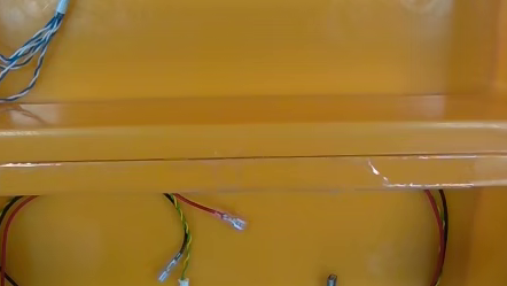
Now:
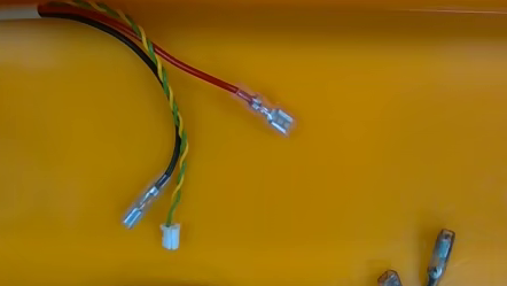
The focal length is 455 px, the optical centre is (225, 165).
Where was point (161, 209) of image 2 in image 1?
[178, 271]
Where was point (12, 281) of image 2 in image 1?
out of view
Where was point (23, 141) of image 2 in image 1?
[104, 239]
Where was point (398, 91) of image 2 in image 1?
[297, 205]
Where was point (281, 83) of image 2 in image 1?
[237, 204]
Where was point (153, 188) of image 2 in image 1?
[173, 260]
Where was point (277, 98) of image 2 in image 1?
[235, 212]
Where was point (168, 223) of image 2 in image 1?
[182, 278]
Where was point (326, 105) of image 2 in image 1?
[261, 214]
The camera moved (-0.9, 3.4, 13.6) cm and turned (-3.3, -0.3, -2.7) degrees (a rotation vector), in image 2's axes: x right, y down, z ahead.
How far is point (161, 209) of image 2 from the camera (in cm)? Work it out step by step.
In image 1: (178, 271)
Lens distortion: small
Without the rotation = (178, 271) rotated by (3.3, 0.3, 2.7) degrees = (177, 241)
Parallax in y = 241 - 209 = 32 px
Pixels from centre = 241 - 165 = 76 px
Depth = (focal length × move down - pixels from centre × move ahead) / parallax = (455 × 3.4 - 76 × 13.6) / 32 = (1547 - 1033.6) / 32 = 513.4 / 32 = 16.0 cm
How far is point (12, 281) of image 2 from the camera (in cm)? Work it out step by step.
In image 1: out of view, so can't triangulate
Depth ≈ 16.3 cm
